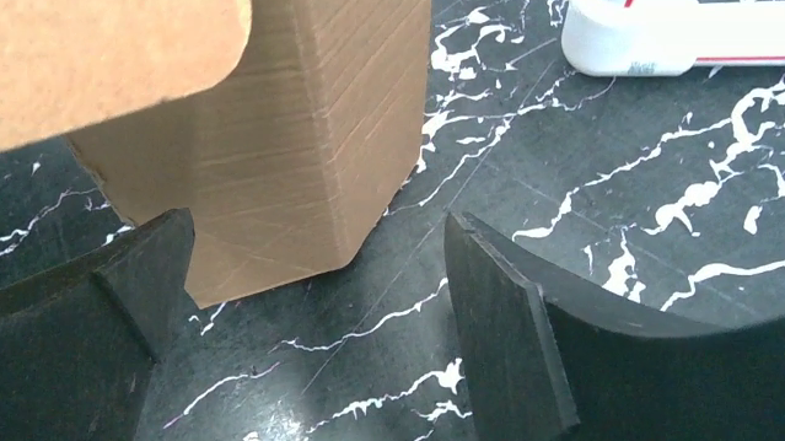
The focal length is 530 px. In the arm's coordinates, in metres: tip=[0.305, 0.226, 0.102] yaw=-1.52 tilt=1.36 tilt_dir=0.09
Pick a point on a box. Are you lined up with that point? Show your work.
Box: at (281, 152)
Spot straight below the gripper: (362, 293)
Offset right in the image ≈ -0.006 m
Offset up in the image ≈ 0.016 m
Image right, in the arm's axes = (cos(yaw), sin(yaw)) = (cos(-1.52), sin(-1.52)) = (0.051, -0.999)
Image up, in the arm's axes = (-sin(yaw), cos(yaw)) = (0.999, 0.051)
Move = offset right × image right + offset up × image up = -0.006 × (0.051, -0.999) + 0.016 × (0.999, 0.051) = (0.016, 0.007) m
New position = tip + move = (0.305, 0.226) + (0.016, 0.007) = (0.321, 0.233) m
Distance to move = √(0.016² + 0.007²) = 0.017 m
Lined up (within 0.02 m)? 0.017 < 0.02, so yes
